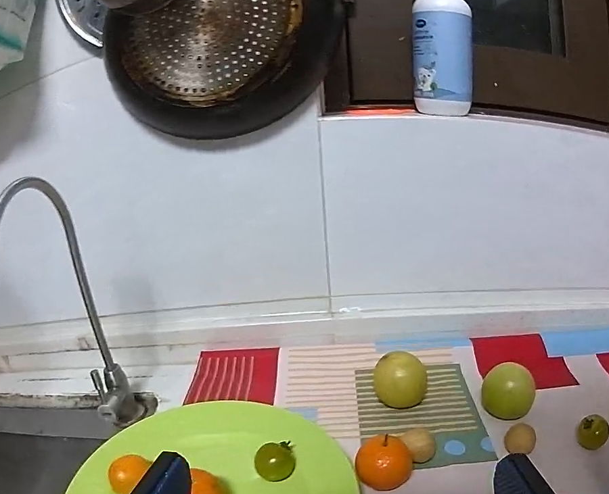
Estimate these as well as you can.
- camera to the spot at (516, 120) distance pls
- 0.393 meters
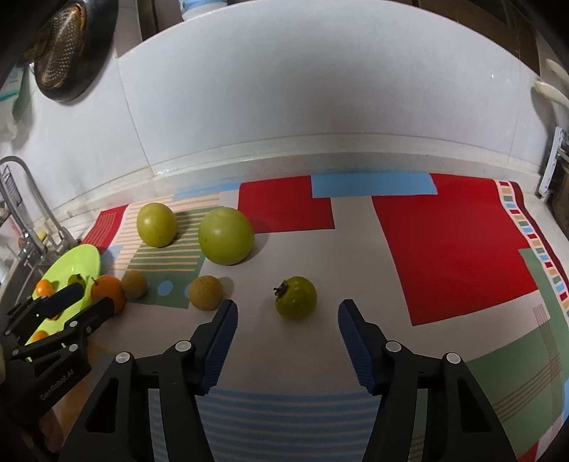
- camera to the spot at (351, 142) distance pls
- 0.236 meters
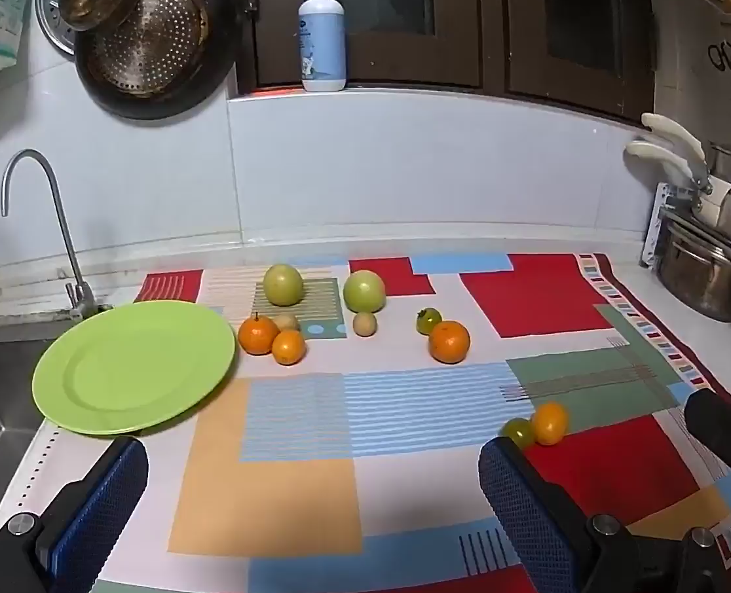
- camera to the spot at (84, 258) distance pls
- 0.506 meters
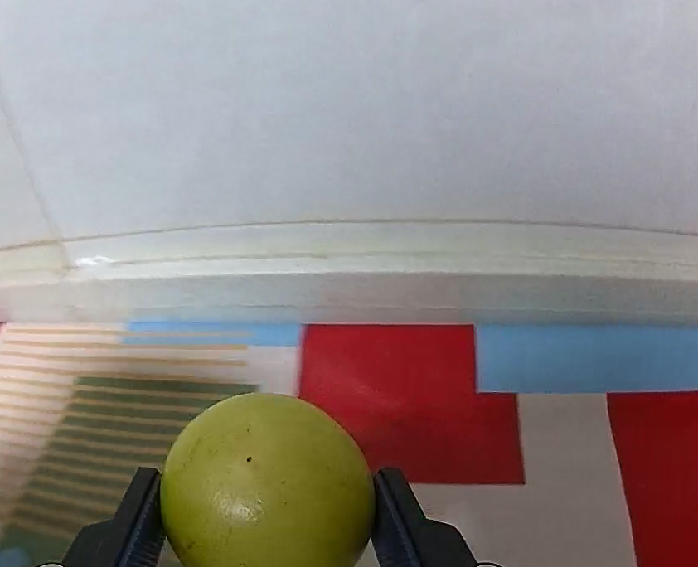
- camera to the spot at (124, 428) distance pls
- 0.223 meters
